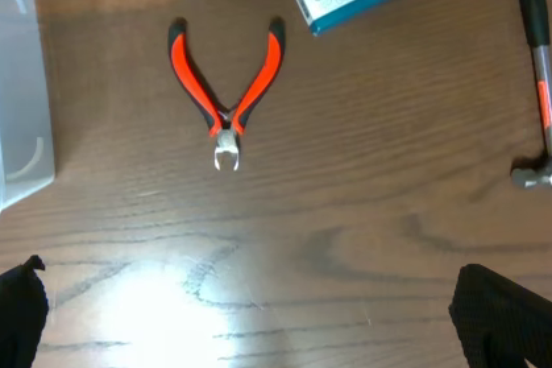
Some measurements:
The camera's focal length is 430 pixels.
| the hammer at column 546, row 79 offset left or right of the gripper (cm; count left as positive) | -21.5 |
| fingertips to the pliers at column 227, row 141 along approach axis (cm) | 20.9 |
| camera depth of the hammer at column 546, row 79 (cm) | 30.5 |
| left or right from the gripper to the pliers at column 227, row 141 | left |
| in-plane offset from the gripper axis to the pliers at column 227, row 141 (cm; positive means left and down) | (1.4, 5.6) |
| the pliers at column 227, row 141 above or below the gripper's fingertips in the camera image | above |
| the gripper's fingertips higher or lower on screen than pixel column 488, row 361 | higher |
